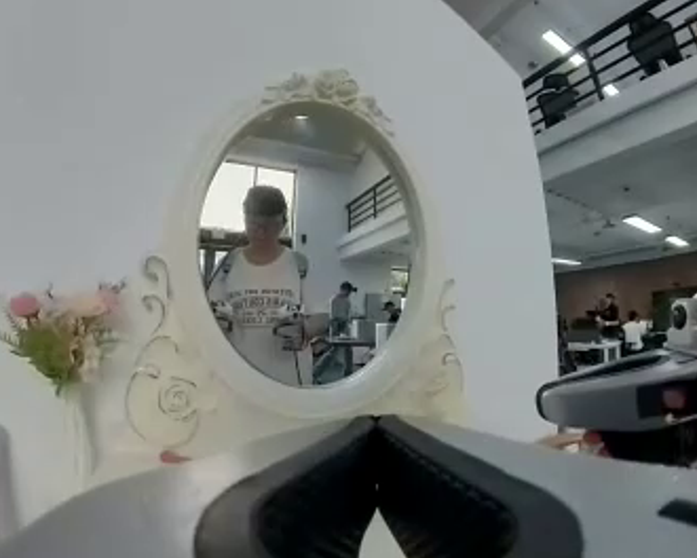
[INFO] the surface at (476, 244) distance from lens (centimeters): 79
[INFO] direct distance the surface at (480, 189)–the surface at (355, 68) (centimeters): 47
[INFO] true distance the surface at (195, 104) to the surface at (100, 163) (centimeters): 21
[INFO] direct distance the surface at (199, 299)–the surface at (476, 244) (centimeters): 66
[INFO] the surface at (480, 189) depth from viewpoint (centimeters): 84
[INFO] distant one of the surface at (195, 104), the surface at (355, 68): surface at (355, 68)
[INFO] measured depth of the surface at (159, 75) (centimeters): 51
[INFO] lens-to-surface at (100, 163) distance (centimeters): 46
